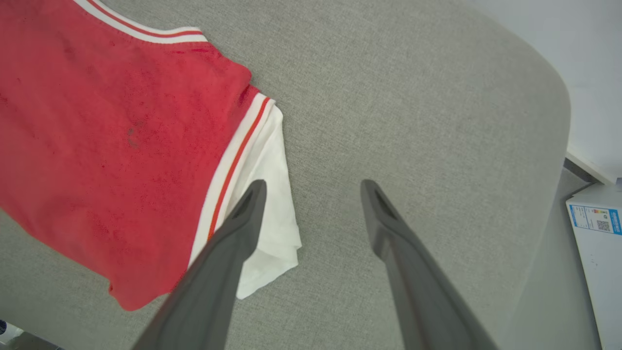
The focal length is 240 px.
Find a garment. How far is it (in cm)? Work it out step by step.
Position in the image: (141, 134)
Opposite edges: (150, 28), (150, 301)
Apparent span = 301 - 28 = 273 px
Real span: about 23.2 cm
Distance = focal length * real span / apparent span = 240 * 23.2 / 273 = 20.4 cm
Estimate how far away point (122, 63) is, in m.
0.191
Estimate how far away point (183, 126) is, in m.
0.196
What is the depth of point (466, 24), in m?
0.261
